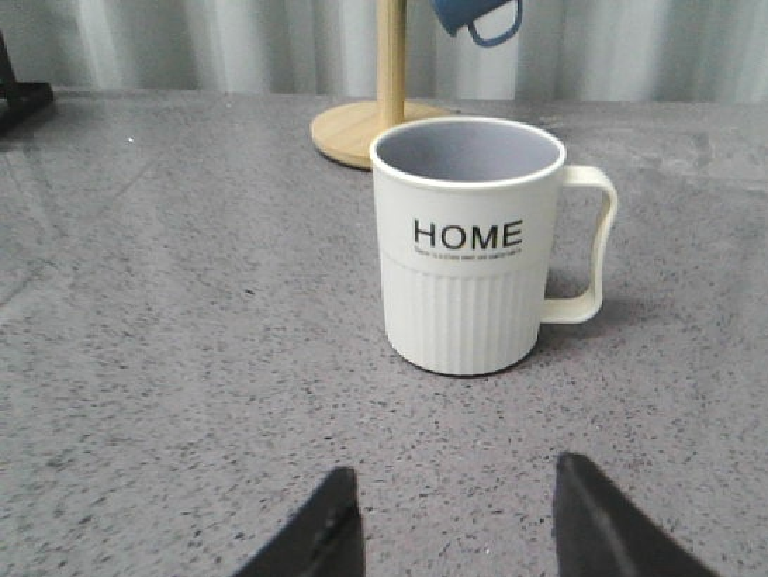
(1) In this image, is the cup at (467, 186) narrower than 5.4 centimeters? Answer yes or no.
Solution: no
